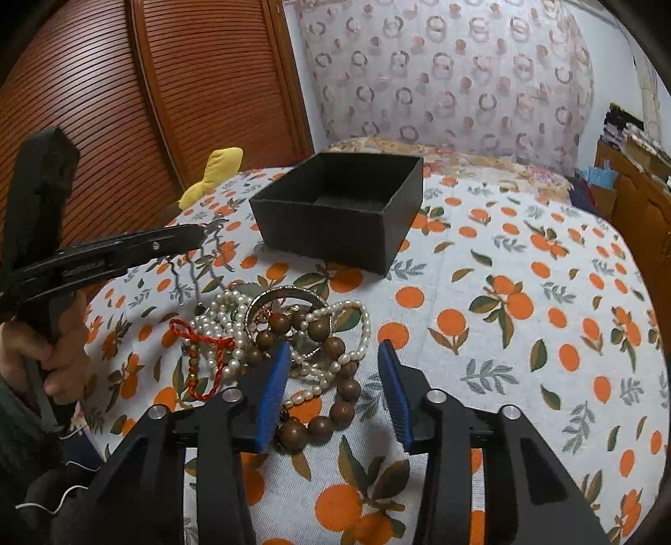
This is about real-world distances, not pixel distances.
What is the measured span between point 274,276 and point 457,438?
19.5cm

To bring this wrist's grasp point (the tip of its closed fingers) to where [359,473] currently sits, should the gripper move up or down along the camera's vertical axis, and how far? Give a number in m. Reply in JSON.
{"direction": "down", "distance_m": 0.062}

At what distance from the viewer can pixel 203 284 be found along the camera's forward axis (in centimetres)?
23.7

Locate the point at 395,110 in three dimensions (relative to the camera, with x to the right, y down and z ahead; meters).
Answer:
(0.484, -1.364, 1.668)

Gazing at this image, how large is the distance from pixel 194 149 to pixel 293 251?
834 mm

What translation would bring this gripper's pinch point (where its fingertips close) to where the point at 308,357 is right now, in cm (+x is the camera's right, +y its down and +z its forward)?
(-1.6, 0.8, 2.1)

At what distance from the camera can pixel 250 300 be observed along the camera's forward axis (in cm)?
19.4

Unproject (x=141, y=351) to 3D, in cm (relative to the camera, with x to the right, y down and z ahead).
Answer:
(-17.9, 6.4, 18.6)

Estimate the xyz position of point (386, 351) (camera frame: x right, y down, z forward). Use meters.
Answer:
(0.023, 0.030, 0.111)

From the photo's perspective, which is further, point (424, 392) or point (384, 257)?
point (384, 257)

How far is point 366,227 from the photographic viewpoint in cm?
17.5

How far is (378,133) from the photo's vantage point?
1881mm

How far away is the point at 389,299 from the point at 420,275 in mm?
35

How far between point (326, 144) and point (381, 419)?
2459 mm

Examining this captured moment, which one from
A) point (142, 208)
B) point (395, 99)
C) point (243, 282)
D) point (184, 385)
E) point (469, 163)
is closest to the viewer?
point (184, 385)

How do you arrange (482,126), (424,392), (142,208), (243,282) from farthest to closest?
(482,126), (142,208), (243,282), (424,392)

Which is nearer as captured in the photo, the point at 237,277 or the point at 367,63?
the point at 237,277

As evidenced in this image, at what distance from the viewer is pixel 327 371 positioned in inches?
5.59

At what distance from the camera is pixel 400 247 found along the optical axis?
0.224m

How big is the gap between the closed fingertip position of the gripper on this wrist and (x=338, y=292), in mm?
76

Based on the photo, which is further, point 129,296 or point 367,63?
point 367,63

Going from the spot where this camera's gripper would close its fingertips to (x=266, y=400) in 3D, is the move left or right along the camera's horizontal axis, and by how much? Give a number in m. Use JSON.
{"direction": "left", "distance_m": 0.023}

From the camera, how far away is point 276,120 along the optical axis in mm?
1070

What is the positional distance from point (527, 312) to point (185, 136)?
1.022 m

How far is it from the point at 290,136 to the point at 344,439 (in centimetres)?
139.5

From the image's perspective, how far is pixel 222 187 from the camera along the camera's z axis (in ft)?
1.427

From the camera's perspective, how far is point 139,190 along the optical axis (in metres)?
0.643
